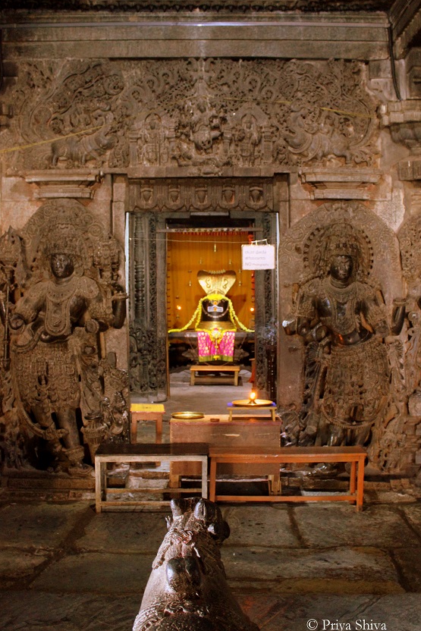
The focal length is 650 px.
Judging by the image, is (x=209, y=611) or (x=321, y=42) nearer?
(x=209, y=611)

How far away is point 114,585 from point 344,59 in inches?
206

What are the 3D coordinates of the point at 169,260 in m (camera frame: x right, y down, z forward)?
(-0.92, -1.24, 14.73)

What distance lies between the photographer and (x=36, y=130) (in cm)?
645

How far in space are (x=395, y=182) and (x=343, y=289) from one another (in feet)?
4.03

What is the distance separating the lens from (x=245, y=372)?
573 inches

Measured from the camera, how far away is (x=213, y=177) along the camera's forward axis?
654cm

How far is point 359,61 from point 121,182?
8.77 ft

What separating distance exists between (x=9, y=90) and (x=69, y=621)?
4990 millimetres

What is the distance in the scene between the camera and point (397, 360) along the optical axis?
637cm

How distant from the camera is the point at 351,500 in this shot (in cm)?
558

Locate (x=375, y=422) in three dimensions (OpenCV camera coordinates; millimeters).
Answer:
(1612, 1051, 6399)

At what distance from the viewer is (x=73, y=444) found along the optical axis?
20.7ft

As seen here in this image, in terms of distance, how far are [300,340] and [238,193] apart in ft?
5.32

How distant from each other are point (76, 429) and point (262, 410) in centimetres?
180

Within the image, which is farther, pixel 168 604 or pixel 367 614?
pixel 367 614

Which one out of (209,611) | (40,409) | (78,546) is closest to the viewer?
(209,611)

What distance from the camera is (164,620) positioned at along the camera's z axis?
230 centimetres

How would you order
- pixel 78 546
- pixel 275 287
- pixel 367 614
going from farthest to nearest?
1. pixel 275 287
2. pixel 78 546
3. pixel 367 614

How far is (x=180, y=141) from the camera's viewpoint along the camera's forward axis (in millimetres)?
6490

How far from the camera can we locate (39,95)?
6.47 m

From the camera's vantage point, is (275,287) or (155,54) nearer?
(155,54)

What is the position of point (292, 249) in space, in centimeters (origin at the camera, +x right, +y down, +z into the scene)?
(81, -65, 642)
